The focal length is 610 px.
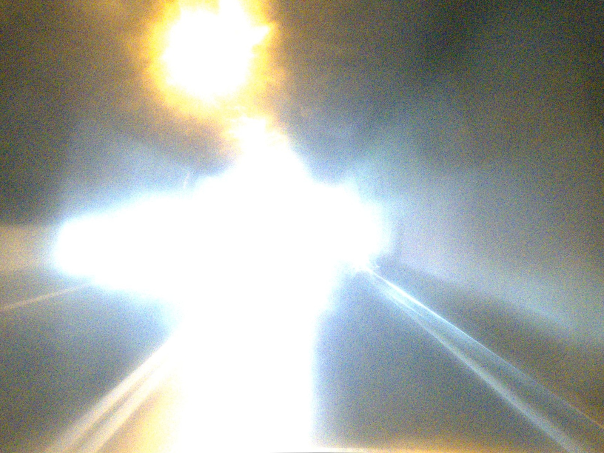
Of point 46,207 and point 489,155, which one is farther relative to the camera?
point 46,207

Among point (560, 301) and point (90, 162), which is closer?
point (560, 301)

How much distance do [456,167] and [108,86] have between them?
8962mm

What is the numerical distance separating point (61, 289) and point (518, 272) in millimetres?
9558

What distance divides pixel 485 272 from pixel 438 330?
11.0 feet

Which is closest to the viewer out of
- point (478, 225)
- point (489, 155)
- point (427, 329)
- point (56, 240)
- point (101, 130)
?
point (427, 329)

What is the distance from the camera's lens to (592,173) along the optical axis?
782 centimetres

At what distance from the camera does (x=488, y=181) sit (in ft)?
38.6

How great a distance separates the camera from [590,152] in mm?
7658

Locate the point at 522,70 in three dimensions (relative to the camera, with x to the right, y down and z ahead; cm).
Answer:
(342, -230, 934)

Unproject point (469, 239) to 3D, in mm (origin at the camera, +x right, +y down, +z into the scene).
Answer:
(3658, 262, 13229)

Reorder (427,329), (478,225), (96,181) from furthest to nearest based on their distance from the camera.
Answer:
1. (96,181)
2. (478,225)
3. (427,329)

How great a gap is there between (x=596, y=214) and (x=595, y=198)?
0.23 m

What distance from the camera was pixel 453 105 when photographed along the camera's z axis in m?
13.3

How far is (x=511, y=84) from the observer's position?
982cm

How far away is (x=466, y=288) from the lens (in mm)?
12842

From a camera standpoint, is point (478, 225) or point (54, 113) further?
point (54, 113)

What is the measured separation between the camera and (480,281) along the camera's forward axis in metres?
11.9

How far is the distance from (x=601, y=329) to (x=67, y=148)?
51.8 ft

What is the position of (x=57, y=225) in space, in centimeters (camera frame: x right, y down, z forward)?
(-721, -4, 1822)

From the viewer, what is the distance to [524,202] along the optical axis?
9812 mm

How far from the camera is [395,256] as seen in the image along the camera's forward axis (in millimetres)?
23927

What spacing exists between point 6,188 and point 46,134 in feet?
6.29
